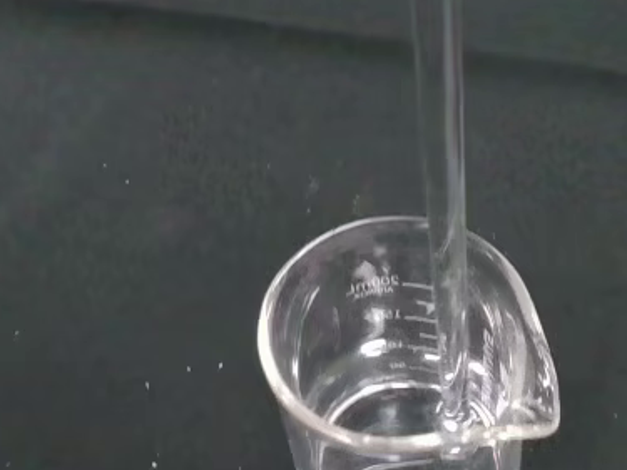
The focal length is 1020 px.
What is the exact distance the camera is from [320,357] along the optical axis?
294 mm

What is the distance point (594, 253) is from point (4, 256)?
224mm

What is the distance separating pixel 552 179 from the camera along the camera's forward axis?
39.4 cm

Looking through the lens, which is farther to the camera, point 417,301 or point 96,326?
point 96,326

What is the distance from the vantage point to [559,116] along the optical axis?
414 millimetres

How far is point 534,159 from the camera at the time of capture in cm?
40.2

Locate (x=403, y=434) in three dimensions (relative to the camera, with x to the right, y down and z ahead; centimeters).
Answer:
(2.8, 6.2, 32.3)

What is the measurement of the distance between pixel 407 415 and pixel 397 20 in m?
0.20

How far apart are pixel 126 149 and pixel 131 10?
3.63 inches

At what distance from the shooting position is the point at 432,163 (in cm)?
40.4

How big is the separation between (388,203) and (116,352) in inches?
4.63

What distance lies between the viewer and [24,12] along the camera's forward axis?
0.49 m

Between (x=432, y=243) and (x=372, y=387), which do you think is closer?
(x=432, y=243)

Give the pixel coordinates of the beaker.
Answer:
[407, 407]

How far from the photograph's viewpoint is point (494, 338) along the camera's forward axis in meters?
0.28

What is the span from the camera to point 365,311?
295mm

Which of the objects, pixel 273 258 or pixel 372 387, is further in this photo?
pixel 273 258

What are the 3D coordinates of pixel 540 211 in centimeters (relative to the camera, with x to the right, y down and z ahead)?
(8.5, -0.9, 38.6)
